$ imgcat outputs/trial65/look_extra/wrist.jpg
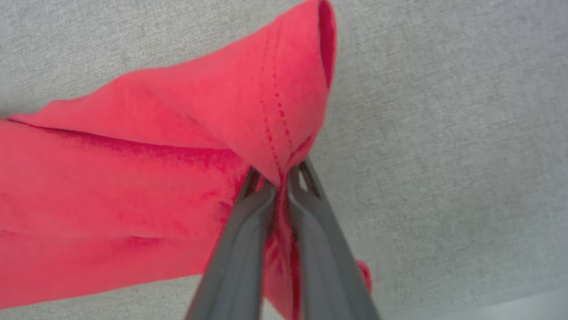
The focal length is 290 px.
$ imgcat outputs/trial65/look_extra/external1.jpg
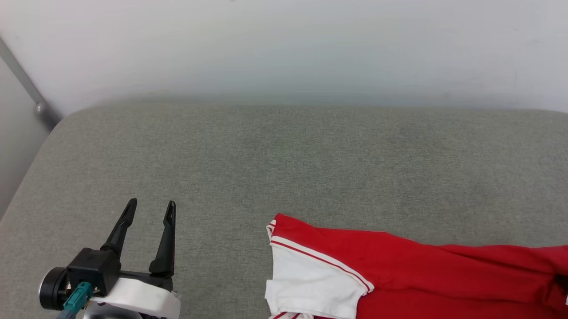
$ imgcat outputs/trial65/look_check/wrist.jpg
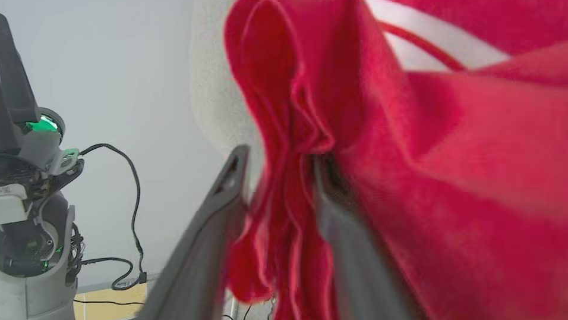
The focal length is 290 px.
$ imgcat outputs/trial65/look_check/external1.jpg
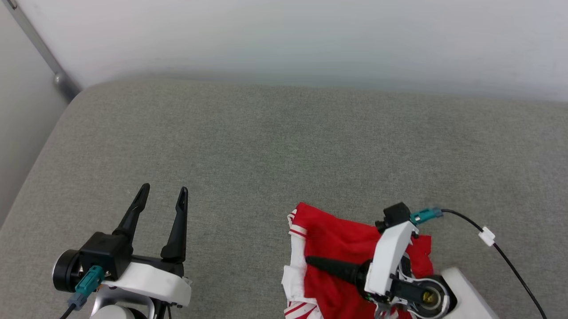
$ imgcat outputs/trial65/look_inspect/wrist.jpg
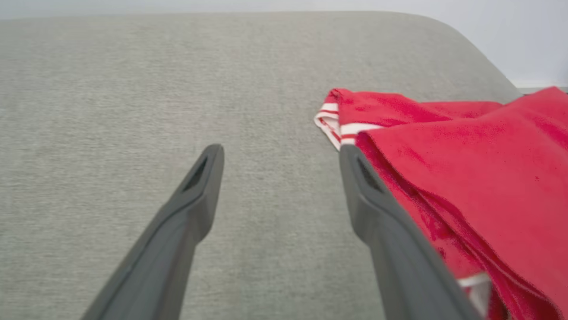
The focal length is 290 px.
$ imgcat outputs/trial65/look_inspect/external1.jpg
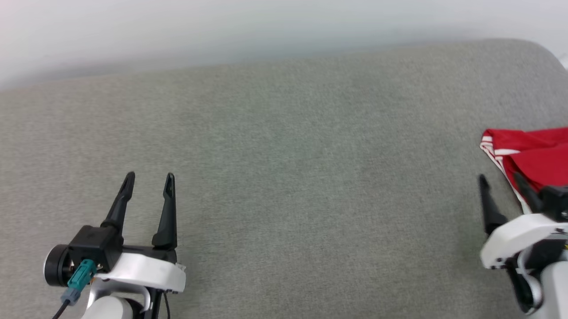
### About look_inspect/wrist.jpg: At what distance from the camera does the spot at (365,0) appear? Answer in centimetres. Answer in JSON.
{"estimate_cm": 51.8}

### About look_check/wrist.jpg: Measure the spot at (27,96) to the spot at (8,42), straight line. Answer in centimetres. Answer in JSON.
{"estimate_cm": 4.1}

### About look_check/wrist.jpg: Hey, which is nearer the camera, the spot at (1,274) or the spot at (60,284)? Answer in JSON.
{"estimate": "spot at (1,274)"}

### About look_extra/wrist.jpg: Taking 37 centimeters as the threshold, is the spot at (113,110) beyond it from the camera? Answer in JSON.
{"estimate": false}

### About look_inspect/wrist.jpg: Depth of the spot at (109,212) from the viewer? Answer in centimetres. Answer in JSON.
{"estimate_cm": 17.2}

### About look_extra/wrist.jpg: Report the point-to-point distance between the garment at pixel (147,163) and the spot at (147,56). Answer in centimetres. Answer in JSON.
{"estimate_cm": 6.9}

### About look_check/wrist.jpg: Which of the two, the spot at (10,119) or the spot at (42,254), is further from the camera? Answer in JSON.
{"estimate": "spot at (42,254)"}

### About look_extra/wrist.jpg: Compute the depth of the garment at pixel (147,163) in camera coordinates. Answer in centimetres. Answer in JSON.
{"estimate_cm": 17.1}

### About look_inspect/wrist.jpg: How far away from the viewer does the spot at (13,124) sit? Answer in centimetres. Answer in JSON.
{"estimate_cm": 20.7}

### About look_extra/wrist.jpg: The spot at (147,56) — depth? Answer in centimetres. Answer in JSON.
{"estimate_cm": 17.8}

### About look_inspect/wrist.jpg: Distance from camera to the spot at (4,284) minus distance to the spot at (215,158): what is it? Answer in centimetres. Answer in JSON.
{"estimate_cm": 4.7}

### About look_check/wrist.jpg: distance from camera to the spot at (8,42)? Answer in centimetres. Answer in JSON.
{"estimate_cm": 19.8}

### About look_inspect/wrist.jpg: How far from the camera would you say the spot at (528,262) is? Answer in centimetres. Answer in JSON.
{"estimate_cm": 12.8}

